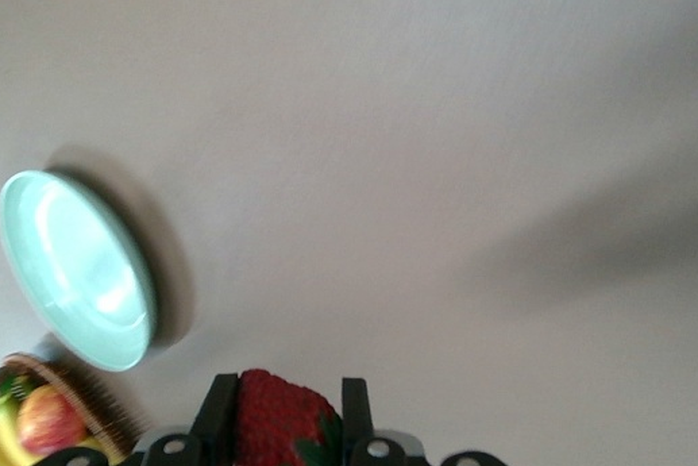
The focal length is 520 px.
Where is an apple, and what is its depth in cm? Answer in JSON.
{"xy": [51, 427], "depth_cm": 52.3}
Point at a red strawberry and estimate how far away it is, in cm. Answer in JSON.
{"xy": [289, 427], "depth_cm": 13.6}
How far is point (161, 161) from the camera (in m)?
0.371
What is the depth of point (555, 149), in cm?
22.7
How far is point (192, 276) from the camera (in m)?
0.402
